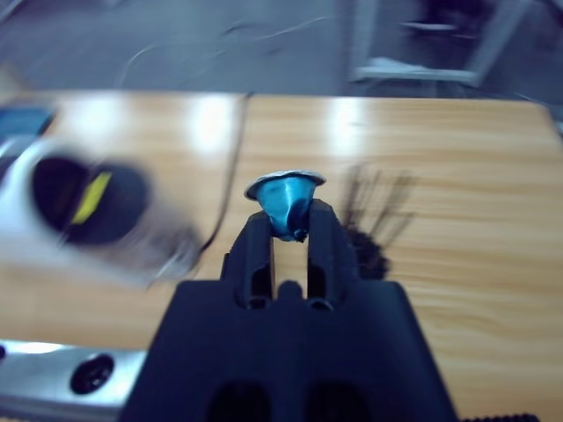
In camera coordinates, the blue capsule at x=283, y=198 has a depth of 4.3 in.
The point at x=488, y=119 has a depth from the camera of 19.1 in.
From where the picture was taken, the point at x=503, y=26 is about 55.5 in away.
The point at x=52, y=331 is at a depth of 14.2 in.
